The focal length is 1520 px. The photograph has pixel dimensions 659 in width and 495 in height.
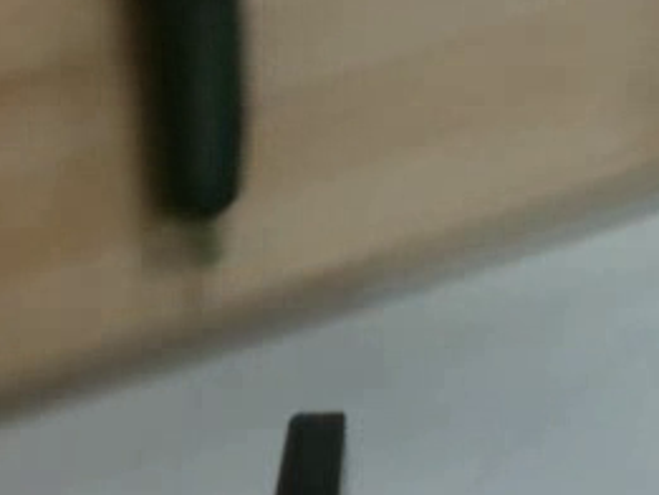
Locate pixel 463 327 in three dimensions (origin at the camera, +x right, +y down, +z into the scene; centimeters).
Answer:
(3.0, 1.8, 34.4)

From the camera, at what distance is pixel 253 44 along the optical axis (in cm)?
36.8

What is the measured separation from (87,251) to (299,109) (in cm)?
5.9

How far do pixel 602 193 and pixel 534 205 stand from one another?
1.6 centimetres

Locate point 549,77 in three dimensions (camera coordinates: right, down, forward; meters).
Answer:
(0.052, -0.041, 0.358)

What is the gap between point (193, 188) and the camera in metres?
0.343

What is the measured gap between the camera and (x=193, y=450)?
34.0 cm

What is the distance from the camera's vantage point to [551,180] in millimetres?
351

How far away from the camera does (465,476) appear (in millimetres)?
332

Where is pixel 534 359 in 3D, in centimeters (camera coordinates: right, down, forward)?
(4.6, 2.5, 34.0)

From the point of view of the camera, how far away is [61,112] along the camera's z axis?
1.202 feet

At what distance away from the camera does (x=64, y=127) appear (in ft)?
1.198

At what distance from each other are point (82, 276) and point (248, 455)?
5.7 cm

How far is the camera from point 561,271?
1.137 ft

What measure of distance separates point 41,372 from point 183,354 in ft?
0.102

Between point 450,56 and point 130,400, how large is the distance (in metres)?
0.109

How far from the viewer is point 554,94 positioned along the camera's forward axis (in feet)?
1.172
